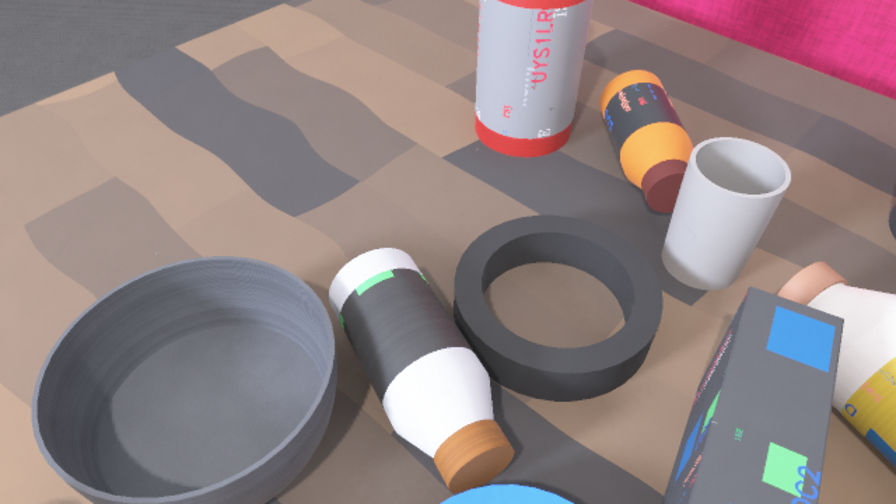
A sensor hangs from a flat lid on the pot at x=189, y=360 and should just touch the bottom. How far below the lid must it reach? 4.1 cm
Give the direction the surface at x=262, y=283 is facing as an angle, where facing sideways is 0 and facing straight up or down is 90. 5°
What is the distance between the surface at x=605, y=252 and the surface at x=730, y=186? 7.9 cm
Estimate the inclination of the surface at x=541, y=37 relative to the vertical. 0°
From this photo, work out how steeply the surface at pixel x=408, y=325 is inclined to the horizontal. 5°
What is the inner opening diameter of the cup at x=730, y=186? 4.2 cm
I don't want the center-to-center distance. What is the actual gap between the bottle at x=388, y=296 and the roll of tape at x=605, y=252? 0.6 cm
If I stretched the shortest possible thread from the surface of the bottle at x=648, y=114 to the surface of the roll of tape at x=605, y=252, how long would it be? 4.3 cm
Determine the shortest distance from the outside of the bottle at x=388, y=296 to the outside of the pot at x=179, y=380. 0.9 cm
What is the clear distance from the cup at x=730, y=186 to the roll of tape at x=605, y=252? 2.3 cm
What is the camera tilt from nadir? 44°
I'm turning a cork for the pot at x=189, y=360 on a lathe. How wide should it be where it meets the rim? 11.3 cm
